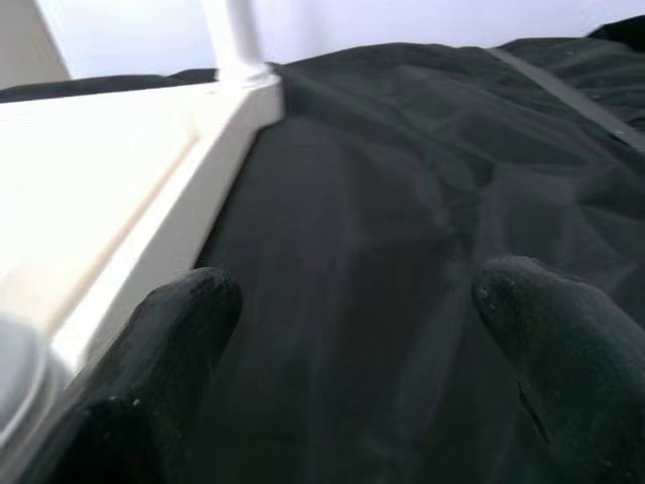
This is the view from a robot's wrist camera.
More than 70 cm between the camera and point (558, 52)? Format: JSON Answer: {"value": false}
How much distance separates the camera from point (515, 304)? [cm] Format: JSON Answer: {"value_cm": 8}
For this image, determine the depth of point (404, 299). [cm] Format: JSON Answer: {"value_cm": 18}
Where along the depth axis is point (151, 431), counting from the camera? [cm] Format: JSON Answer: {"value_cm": 6}
